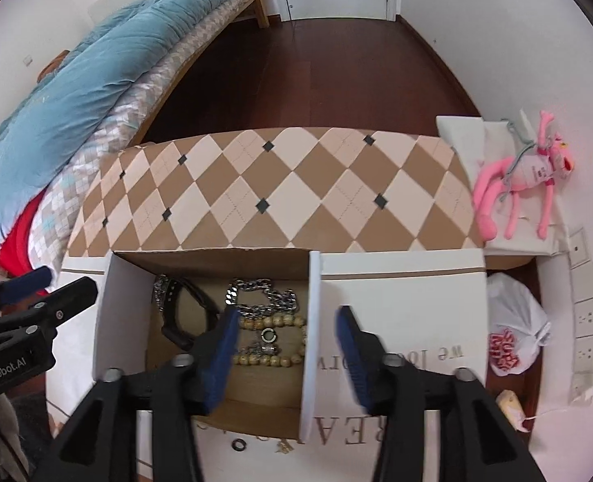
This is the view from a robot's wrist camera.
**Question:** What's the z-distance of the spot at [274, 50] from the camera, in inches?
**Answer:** Around 48.2 inches.

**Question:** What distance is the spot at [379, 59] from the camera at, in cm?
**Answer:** Around 108.5 centimeters.

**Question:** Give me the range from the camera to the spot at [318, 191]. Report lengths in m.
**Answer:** Around 0.256 meters.

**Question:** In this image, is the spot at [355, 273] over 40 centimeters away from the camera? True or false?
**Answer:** False.

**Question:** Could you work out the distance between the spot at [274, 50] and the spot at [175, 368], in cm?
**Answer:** Around 167.5 centimeters.

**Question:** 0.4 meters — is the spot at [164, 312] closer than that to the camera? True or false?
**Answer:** True.

